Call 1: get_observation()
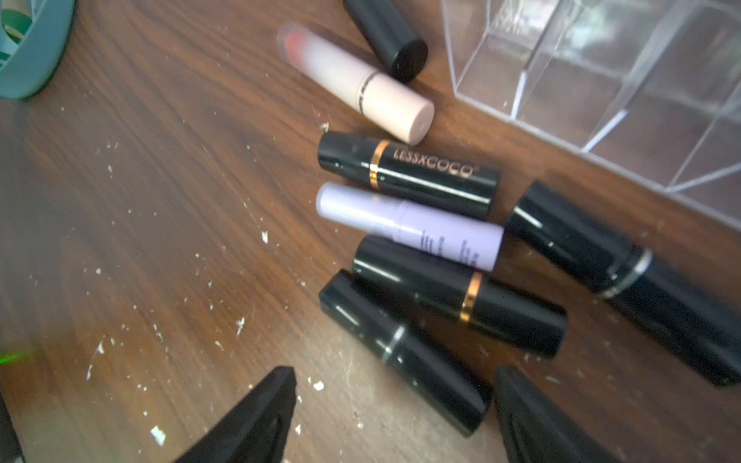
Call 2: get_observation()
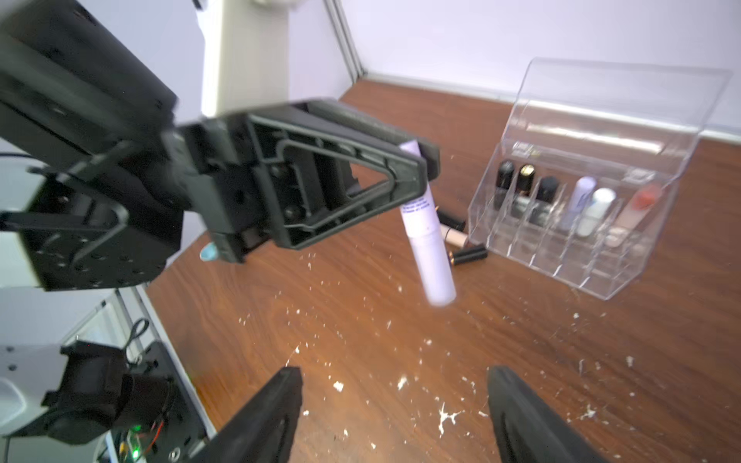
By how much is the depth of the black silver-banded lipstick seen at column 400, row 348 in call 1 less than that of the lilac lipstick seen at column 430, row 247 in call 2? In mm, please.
38 millimetres
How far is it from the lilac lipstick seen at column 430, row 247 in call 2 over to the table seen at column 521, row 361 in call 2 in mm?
256 millimetres
